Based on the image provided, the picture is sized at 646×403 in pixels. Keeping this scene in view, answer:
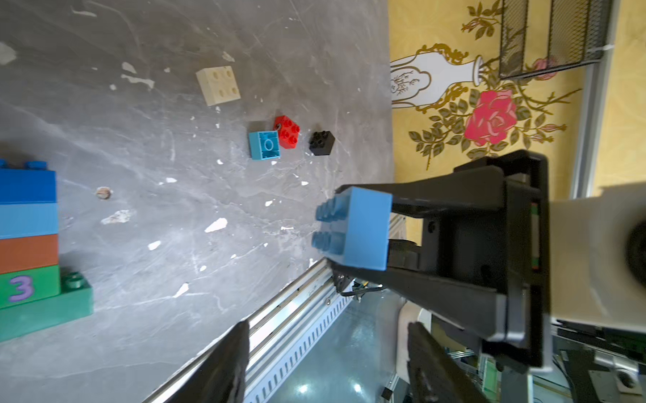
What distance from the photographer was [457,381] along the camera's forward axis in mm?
65

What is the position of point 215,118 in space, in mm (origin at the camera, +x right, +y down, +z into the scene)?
(-120, -87, 270)

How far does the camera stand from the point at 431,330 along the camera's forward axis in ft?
2.727

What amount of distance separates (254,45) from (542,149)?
0.665 metres

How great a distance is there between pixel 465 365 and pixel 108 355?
0.669 m

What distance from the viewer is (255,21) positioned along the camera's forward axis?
0.998 ft

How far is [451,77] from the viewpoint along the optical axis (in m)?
0.635

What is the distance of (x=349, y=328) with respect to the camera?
540 mm

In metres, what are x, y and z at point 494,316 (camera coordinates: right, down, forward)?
(0.074, 0.047, 0.105)

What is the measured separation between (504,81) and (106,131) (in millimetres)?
753

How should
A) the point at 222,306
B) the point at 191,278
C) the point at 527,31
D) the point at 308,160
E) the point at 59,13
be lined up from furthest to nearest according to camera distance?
1. the point at 527,31
2. the point at 308,160
3. the point at 222,306
4. the point at 191,278
5. the point at 59,13

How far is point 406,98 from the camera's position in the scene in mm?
709

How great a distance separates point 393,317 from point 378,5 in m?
0.806

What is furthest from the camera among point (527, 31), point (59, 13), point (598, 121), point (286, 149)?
point (527, 31)

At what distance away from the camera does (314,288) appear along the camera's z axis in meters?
0.430

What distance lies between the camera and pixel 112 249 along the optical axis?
20.7cm

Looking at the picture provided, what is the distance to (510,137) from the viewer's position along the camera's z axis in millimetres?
598

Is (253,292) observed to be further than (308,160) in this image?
No

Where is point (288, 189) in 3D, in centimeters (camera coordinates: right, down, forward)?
(-5.2, -1.7, 36.8)

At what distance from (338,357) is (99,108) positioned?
0.535m

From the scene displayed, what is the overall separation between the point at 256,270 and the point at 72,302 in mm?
184

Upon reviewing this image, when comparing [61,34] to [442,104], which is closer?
[61,34]

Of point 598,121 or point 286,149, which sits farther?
point 598,121
